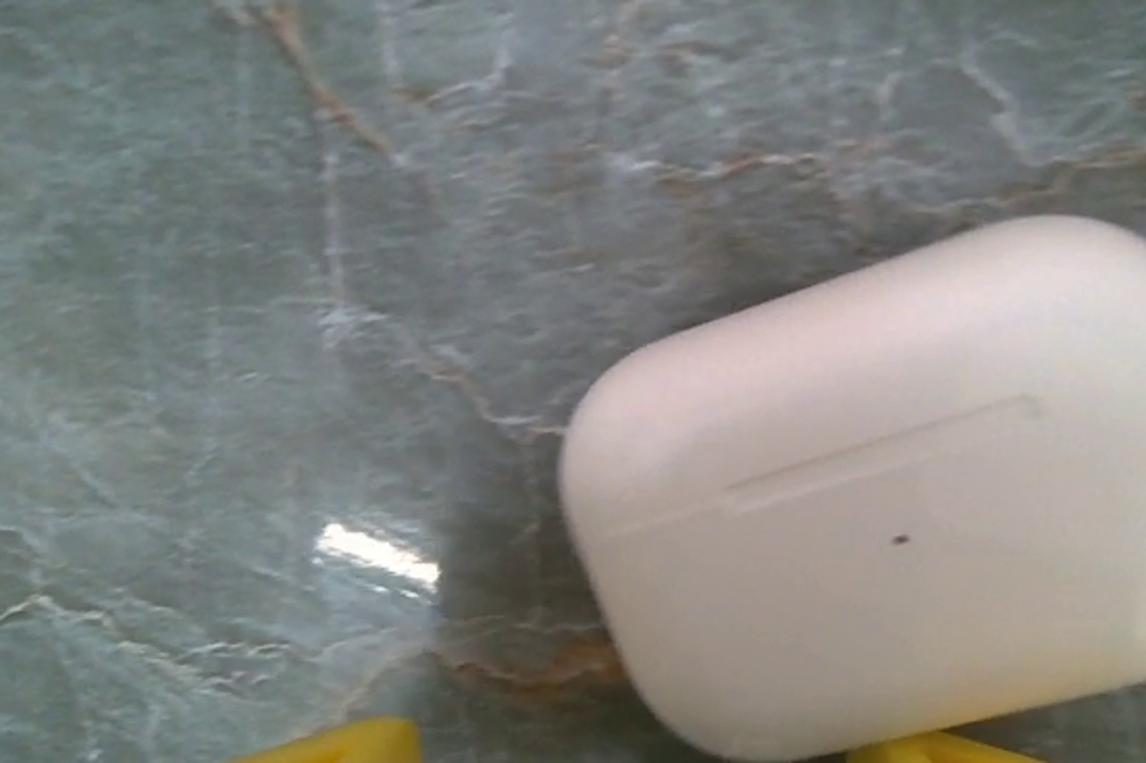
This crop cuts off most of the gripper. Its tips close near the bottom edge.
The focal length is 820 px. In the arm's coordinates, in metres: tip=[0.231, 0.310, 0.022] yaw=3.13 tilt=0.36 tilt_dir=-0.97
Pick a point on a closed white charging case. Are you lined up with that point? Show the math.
Closed white charging case: at (905, 487)
Going straight down, the gripper lands at: (644, 726)
Error right in the picture ≈ 0.027 m
Error up in the picture ≈ 0.035 m
Picture right, in the arm's axes = (cos(yaw), sin(yaw)) = (cos(3.13), sin(3.13)) = (-1.000, 0.012)
Picture up, in the arm's axes = (-sin(yaw), cos(yaw)) = (-0.012, -1.000)
Move = error right · picture right + error up · picture up = 0.027 · (-1.000, 0.012) + 0.035 · (-0.012, -1.000) = (-0.027, -0.035) m
Goal = tip + move = (0.231, 0.310) + (-0.027, -0.035) = (0.204, 0.275) m
Length of the move = √((-0.027)² + (-0.035)²) = 0.044 m
Lined up (within 0.02 m)? 0.044 ≥ 0.02, so no
